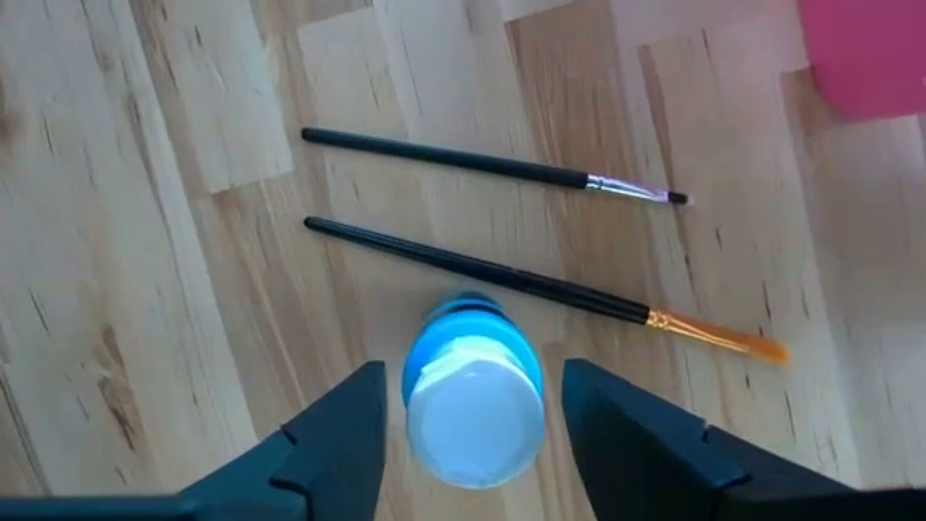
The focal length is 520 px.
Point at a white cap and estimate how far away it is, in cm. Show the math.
Pixel: (476, 423)
Edge pixels: (426, 365), (524, 470)
Size in the image = √((524 − 426)² + (470 − 365)²) = 144 px
True size ≈ 2.7 cm
Depth = focal length × true size ÷ size in the image = 520 × 2.7 ÷ 144 = 9.8 cm
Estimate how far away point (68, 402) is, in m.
0.208
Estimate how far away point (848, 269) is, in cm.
19.0
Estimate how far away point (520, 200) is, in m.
0.193
